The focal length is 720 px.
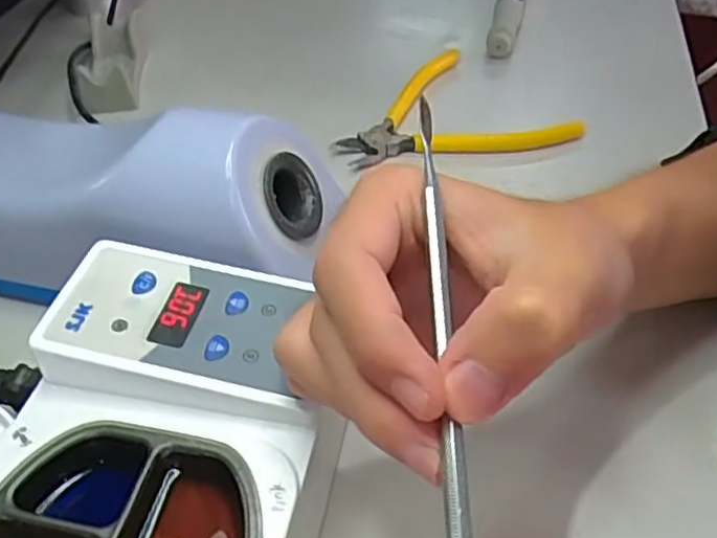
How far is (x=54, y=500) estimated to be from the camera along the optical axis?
0.777 feet

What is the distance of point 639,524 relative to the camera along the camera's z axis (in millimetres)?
273

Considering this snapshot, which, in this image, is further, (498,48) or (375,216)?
(498,48)

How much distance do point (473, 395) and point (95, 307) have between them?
0.159 metres

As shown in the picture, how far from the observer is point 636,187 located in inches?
10.93

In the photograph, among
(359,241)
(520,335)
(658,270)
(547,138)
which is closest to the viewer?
(520,335)

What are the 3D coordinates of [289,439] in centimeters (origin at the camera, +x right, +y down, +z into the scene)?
(-2.3, 5.7, 24.1)

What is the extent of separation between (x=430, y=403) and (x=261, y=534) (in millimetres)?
82

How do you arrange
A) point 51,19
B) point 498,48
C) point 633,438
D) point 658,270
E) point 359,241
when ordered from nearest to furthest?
1. point 359,241
2. point 658,270
3. point 633,438
4. point 498,48
5. point 51,19

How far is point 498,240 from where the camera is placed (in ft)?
0.666

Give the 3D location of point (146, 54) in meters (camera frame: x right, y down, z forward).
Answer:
(-0.173, -0.174, 0.574)

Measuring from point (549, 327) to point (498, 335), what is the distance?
11 mm

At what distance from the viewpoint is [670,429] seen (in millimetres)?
300

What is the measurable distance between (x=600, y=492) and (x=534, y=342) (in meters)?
0.144

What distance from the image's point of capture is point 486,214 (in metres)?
0.210

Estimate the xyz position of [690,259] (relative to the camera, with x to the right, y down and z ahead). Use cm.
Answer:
(12.6, -0.4, 28.0)

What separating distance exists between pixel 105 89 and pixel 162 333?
300mm

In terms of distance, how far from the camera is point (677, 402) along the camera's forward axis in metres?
0.308

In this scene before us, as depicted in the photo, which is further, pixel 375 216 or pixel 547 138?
pixel 547 138

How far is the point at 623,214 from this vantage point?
0.250 meters

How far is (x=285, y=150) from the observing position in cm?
32.4

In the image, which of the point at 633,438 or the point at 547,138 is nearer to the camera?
the point at 633,438

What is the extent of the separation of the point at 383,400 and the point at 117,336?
0.406ft
